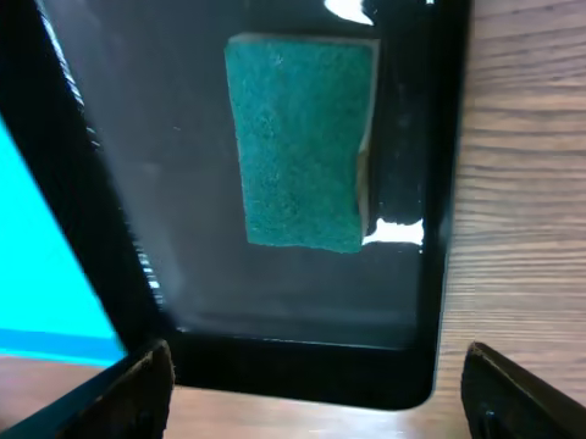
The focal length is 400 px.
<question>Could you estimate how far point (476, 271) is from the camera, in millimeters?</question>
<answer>207</answer>
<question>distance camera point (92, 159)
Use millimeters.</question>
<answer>217</answer>
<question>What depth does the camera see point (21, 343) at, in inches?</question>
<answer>13.4</answer>
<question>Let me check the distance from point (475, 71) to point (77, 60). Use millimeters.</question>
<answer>185</answer>
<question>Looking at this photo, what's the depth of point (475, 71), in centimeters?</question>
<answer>15.6</answer>
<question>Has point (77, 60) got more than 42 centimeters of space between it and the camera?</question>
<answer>no</answer>
